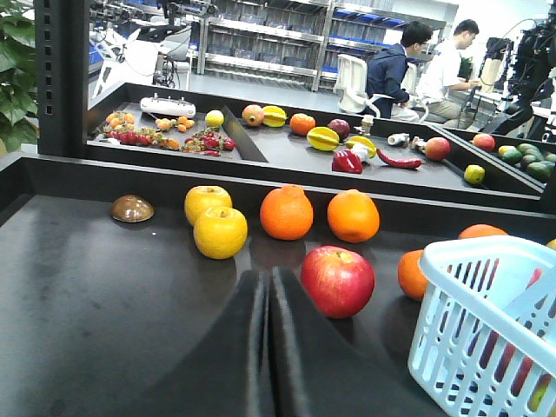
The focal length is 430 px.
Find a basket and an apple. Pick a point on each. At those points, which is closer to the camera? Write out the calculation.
Basket: at (483, 351), depth ≈ 40.6 cm
Apple: at (336, 275), depth ≈ 54.3 cm
Compare the depths: 40.6 < 54.3
Closer: basket
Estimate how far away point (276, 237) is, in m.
0.752
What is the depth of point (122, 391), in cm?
40.8
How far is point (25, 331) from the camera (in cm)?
45.6
